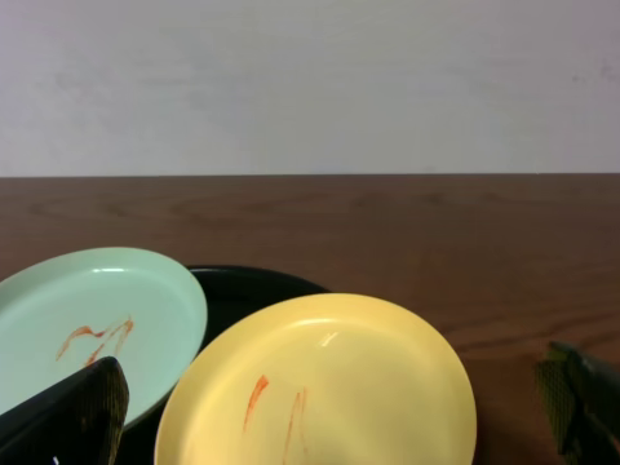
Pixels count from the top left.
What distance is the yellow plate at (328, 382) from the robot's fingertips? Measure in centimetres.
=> 19.1
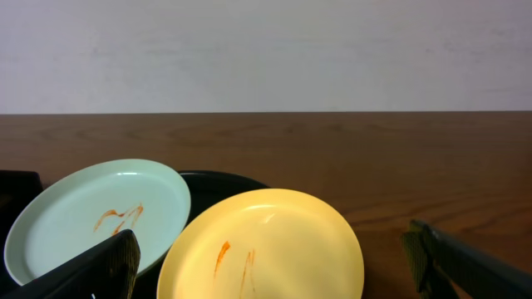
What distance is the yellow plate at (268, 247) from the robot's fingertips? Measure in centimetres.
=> 19.0
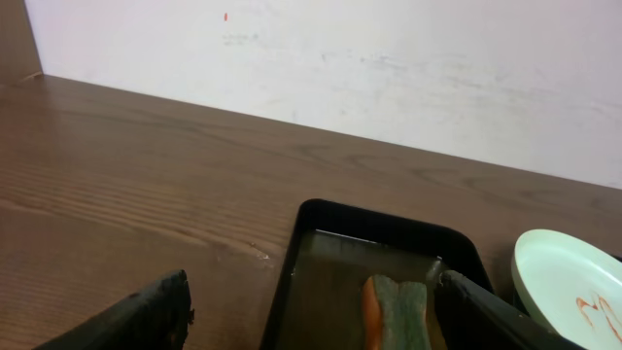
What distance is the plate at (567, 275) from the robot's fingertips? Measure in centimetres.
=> 37.6
